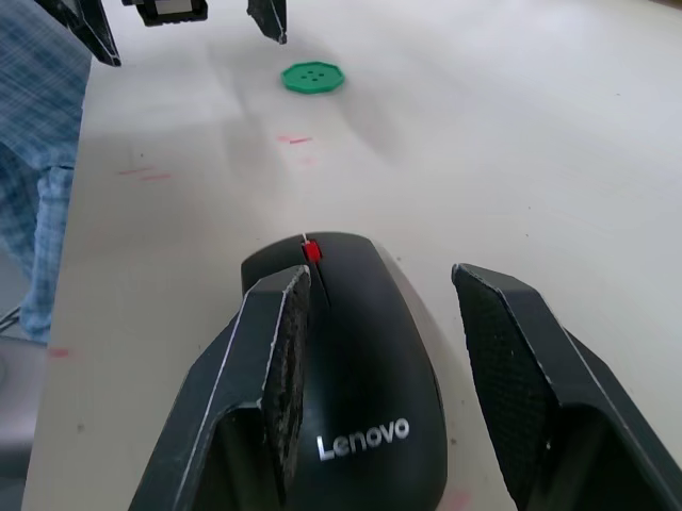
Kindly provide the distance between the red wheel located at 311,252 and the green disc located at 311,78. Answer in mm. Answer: I get 209 mm.
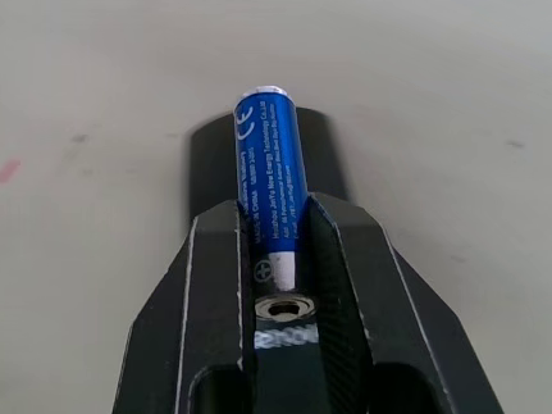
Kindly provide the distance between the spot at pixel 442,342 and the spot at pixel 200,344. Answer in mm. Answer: I get 30 mm.
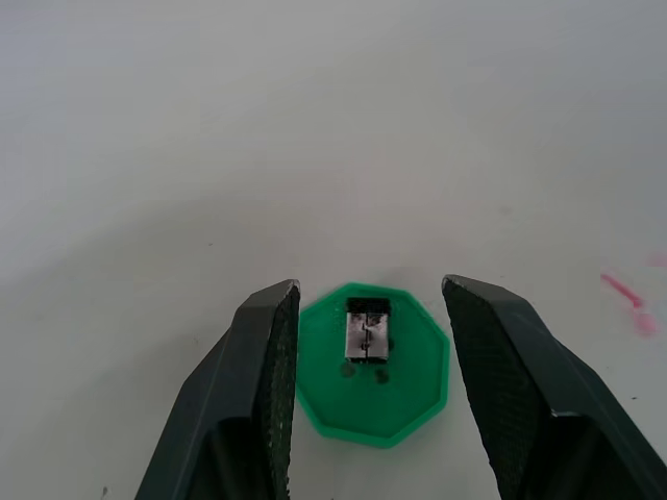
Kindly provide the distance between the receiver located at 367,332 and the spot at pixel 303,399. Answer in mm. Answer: I get 25 mm.
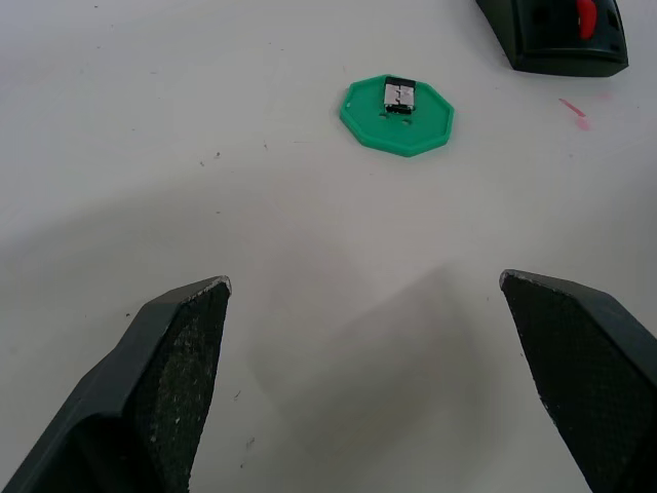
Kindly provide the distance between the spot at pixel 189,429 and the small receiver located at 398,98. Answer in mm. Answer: I get 160 mm.
